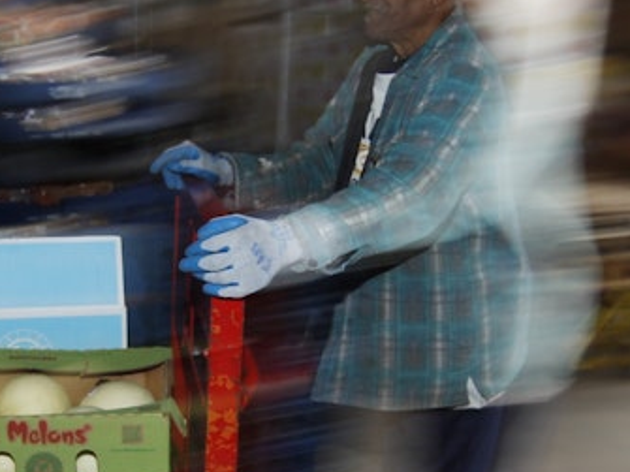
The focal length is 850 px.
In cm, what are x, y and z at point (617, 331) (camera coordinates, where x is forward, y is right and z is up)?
(387, 141, -45)

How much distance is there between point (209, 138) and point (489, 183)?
10.5 ft

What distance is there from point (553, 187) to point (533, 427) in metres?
0.56

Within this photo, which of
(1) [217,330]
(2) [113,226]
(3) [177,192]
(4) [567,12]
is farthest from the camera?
(4) [567,12]

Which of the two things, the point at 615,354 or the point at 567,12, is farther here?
the point at 567,12

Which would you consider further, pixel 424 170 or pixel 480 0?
pixel 480 0

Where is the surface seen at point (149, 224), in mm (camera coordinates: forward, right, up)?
(3097, -596, 36)

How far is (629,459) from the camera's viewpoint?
3160 mm

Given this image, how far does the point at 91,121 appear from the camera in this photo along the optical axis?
3493mm

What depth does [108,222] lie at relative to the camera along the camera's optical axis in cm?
333

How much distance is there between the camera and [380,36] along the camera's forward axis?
1.64 m

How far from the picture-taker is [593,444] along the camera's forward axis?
328cm

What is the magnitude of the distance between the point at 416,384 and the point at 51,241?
0.78 meters

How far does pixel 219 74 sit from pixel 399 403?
10.9 ft

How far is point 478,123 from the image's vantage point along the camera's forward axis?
1472 mm

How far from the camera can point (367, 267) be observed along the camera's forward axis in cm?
164

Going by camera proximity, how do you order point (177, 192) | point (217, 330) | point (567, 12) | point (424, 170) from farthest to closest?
point (567, 12)
point (177, 192)
point (424, 170)
point (217, 330)

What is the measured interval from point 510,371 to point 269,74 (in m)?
2.89

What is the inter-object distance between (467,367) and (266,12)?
10.4 ft

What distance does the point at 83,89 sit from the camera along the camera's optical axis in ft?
11.2

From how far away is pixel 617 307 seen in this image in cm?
383

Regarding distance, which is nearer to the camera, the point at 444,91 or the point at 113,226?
the point at 444,91

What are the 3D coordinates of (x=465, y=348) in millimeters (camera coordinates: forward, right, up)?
(1599, 289, -217)
